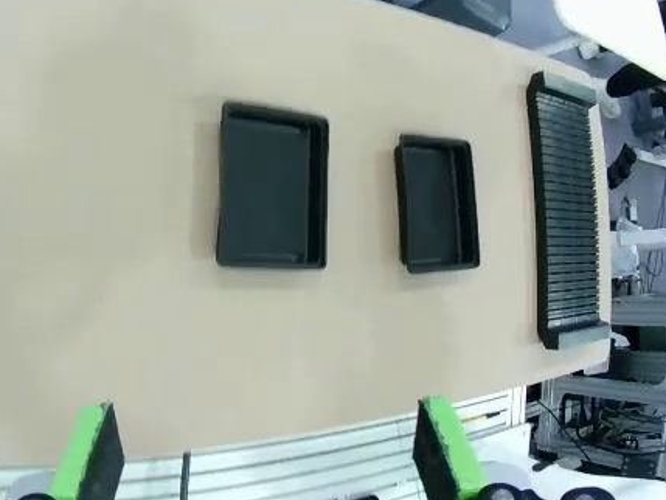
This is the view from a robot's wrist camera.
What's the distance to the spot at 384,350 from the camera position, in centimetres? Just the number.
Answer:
75.1
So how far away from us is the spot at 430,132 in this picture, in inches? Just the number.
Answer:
31.8
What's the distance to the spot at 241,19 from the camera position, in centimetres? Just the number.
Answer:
65.0
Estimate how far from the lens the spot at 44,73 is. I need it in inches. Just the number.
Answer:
20.6
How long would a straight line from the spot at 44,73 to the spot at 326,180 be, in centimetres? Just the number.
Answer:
35.4
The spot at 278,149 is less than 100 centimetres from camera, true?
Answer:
yes
